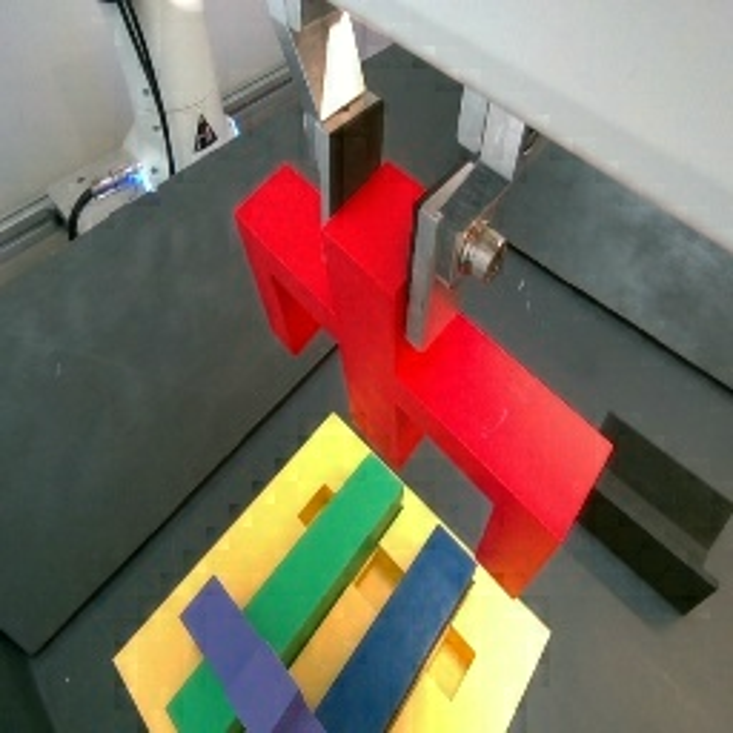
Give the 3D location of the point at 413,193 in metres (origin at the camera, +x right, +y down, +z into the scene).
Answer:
(0.018, -0.042, 0.141)

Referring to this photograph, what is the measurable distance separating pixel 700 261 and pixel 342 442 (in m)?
0.455

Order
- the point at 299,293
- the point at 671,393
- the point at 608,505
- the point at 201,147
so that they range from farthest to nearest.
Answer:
the point at 201,147, the point at 671,393, the point at 608,505, the point at 299,293

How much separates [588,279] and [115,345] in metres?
0.558

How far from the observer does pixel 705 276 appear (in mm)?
520

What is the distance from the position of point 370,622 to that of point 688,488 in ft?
1.043

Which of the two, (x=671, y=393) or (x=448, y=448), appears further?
(x=671, y=393)

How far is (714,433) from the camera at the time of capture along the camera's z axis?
19.04 inches

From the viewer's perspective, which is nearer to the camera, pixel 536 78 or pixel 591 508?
pixel 536 78

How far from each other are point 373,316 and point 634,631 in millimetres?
382

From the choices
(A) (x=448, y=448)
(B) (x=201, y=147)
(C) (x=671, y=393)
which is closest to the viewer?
(A) (x=448, y=448)

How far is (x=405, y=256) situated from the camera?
0.433 ft

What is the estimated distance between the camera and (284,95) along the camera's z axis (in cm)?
97.5

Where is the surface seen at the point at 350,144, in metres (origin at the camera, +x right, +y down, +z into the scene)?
(-0.002, -0.050, 0.132)

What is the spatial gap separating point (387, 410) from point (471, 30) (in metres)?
0.117

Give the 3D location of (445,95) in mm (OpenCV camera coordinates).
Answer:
(126, -297, 644)

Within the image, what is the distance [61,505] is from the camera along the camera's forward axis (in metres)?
0.380

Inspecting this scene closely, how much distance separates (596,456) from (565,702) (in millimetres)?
298

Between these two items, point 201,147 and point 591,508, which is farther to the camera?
point 201,147

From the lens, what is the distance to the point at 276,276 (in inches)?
7.68

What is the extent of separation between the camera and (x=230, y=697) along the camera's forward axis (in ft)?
0.803

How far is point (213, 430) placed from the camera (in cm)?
45.5

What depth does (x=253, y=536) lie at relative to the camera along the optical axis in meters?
0.370
